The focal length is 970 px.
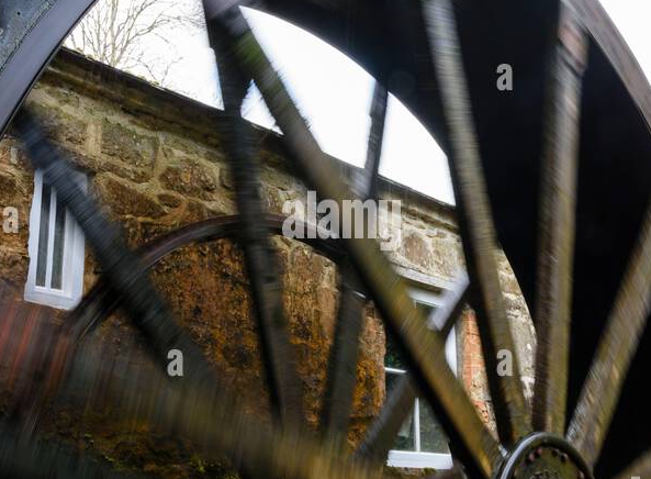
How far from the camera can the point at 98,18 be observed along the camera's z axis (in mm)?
10140

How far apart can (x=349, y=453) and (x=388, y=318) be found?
48cm

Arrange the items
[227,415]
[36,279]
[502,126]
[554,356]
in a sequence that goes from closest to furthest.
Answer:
[227,415] → [554,356] → [502,126] → [36,279]

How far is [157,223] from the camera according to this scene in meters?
4.97

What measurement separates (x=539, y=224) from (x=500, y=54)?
0.69 metres

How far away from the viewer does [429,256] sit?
7.11 m

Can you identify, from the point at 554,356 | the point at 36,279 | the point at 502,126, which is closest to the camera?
the point at 554,356

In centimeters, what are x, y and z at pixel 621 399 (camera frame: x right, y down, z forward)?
(135, 73, 434)

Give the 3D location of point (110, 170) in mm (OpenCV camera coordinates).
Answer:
(-1050, -333, 4755)

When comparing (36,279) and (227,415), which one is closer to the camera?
(227,415)

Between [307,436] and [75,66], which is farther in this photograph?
[75,66]

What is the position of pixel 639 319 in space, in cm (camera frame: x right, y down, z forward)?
(115, 29, 350)

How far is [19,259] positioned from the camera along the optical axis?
14.4ft

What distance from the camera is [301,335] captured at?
5605mm

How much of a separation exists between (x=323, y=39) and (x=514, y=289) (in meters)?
4.88

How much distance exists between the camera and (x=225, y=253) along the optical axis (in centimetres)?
527

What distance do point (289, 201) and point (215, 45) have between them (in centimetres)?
347

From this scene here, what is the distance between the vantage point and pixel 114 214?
4692 millimetres

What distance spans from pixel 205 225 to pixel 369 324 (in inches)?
93.2

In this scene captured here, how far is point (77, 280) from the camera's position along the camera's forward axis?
4.65 meters

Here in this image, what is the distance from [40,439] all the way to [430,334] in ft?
4.30

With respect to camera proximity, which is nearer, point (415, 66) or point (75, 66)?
point (415, 66)

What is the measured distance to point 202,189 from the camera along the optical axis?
527 cm
